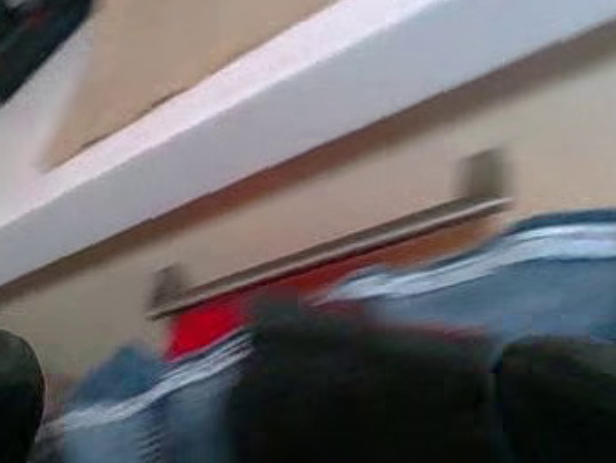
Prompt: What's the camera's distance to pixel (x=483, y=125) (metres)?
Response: 0.283 m from the camera.

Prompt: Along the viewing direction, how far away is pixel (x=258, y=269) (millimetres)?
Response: 362 mm or so.

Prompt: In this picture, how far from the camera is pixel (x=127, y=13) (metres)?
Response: Maybe 0.447 m.

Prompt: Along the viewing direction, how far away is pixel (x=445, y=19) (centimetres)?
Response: Roughly 26.4 cm from the viewpoint.

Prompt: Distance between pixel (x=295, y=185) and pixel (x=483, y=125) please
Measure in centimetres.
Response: Around 8.3 cm, point to point.

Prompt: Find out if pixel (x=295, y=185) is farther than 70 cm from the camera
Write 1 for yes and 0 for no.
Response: 0

